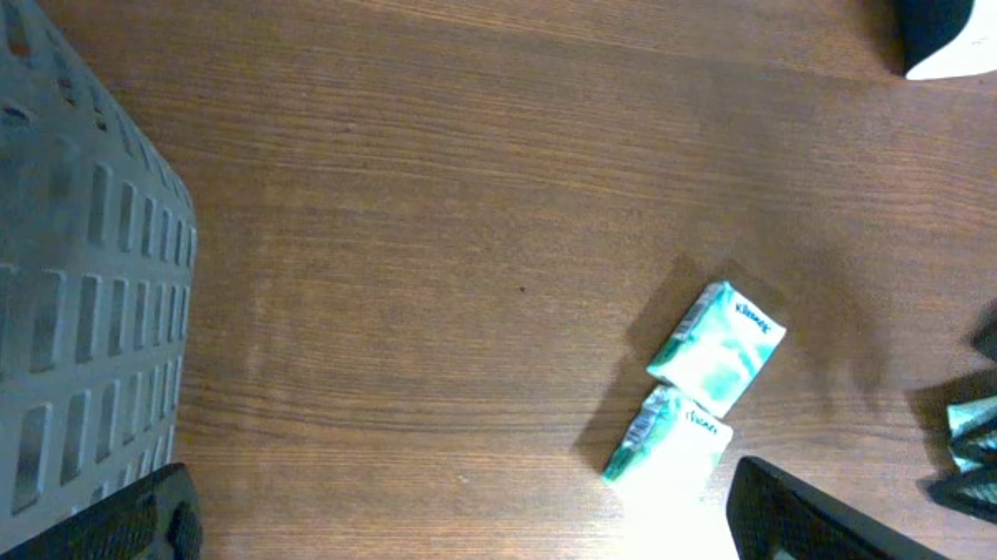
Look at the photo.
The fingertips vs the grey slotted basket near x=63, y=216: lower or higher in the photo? Lower
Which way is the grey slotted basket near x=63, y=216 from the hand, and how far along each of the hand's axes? Left 11.1 cm, up 2.8 cm and forward 7.2 cm
